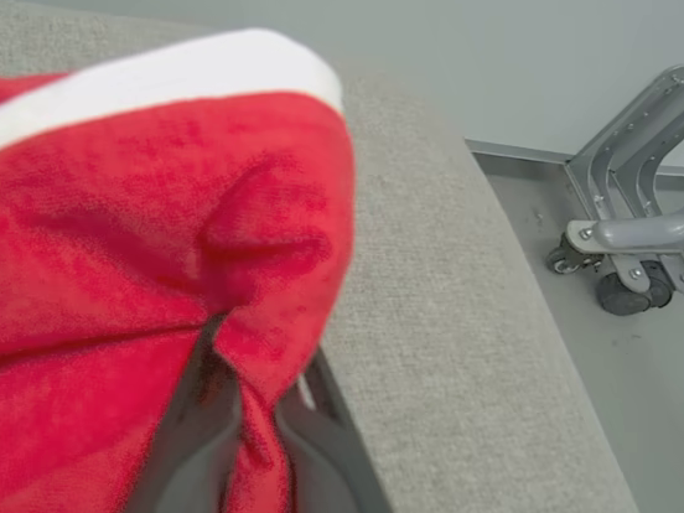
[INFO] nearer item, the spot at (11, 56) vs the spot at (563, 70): spot at (11, 56)
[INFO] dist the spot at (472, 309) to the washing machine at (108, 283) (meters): no washing machine visible
